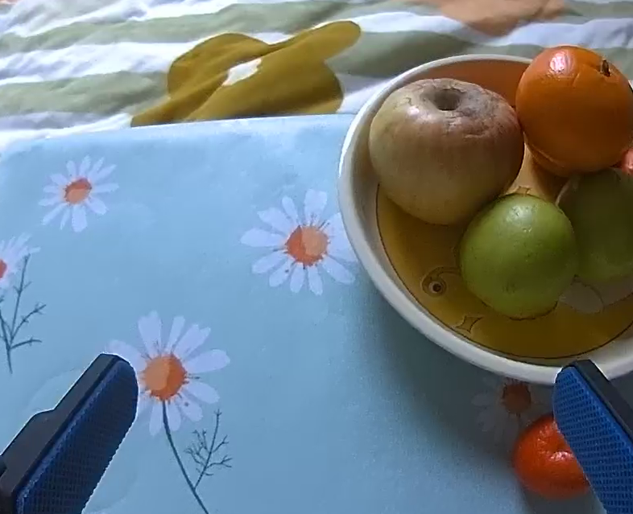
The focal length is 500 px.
the brownish apple located at <444, 150> depth from viewpoint	195 mm.
the cream bowl located at <360, 226> distance to camera	214 mm.
the small mandarin located at <549, 459> camera range	167 mm.
